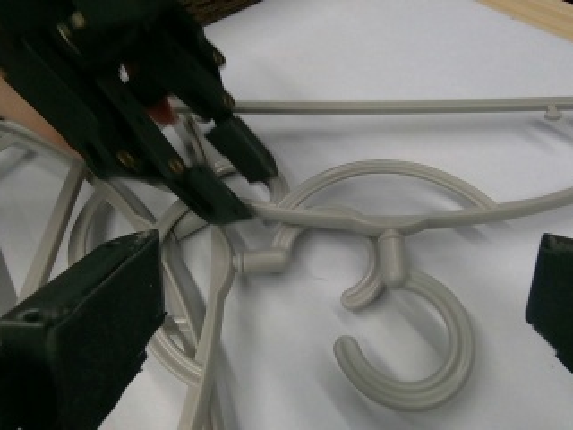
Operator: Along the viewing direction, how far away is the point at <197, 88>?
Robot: Maybe 19.9 cm.
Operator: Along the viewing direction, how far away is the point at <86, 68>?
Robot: Maybe 15.4 cm.
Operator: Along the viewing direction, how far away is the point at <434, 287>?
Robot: Maybe 20.4 cm.
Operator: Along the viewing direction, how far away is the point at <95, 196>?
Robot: Maybe 26.1 cm.
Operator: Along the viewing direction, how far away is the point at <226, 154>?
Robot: Maybe 22.1 cm.
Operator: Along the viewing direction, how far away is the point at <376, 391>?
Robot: Maybe 18.1 cm.
